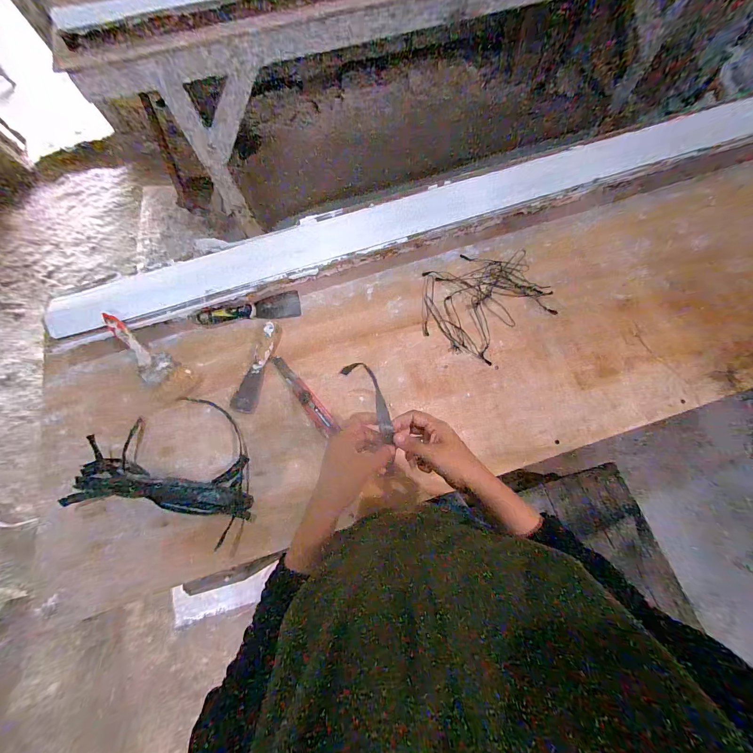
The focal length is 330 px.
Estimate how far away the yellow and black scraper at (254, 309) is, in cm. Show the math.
Opposite edges: (192, 316), (300, 303)
True size parallel to the image plane ≈ 21.2 cm
Size in the image = √((300 − 192)² + (316 − 303)²) = 109 px
Depth = focal length × true size ÷ size in the image = 330 × 21.2 ÷ 109 = 64.2 cm
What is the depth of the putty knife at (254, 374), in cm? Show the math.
Opposite edges: (278, 324), (238, 412)
True size parallel to the image plane ≈ 17.7 cm
Size in the image = √((278 − 238)² + (412 − 324)²) = 97 px
Depth = focal length × true size ÷ size in the image = 330 × 17.7 ÷ 97 = 60.2 cm
